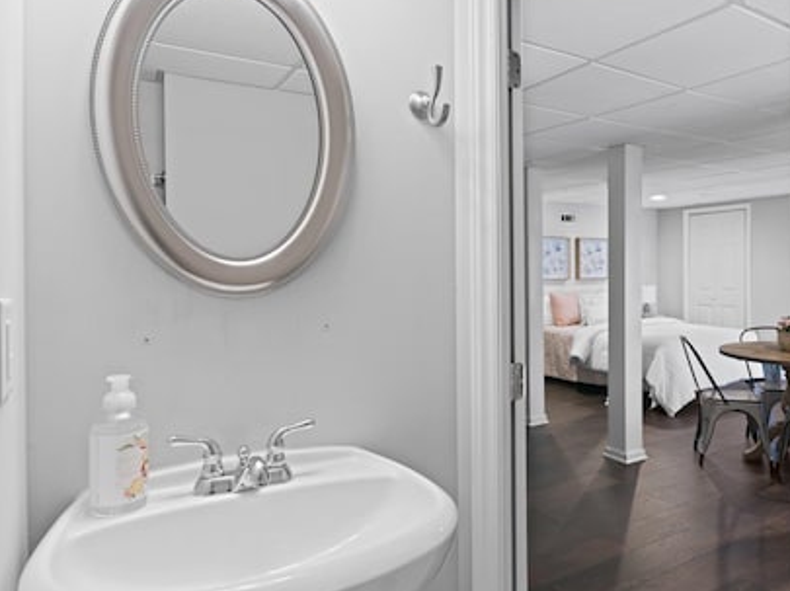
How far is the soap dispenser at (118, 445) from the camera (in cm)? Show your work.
Edge pixels: (119, 374), (118, 513)
Actual size ≈ 23.5 cm
Apparent size = √((119 - 118)² + (513 - 374)²) = 139 px
Focal length ≈ 590 px
Depth = focal length × actual size / apparent size = 590 × 23.5 / 139 = 99.7 cm
